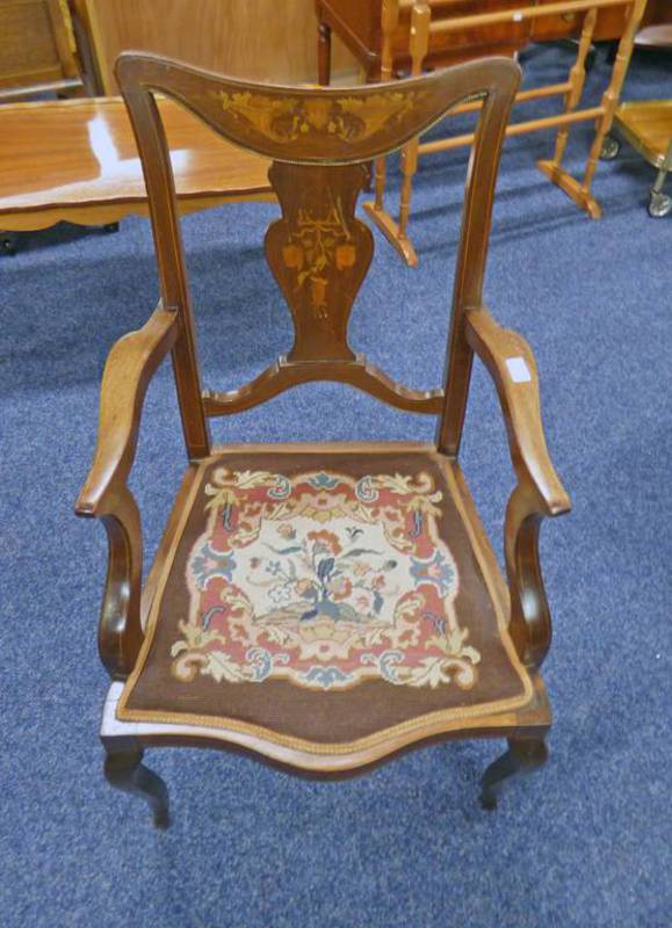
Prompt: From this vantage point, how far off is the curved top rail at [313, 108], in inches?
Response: 48.8 inches

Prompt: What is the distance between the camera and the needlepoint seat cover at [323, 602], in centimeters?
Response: 134.6 centimeters

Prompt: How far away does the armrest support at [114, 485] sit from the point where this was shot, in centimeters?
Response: 115.8 centimeters

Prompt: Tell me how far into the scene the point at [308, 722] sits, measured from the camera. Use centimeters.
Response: 123.5 centimeters

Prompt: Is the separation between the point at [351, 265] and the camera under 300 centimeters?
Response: yep

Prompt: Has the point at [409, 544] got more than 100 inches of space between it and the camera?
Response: nope

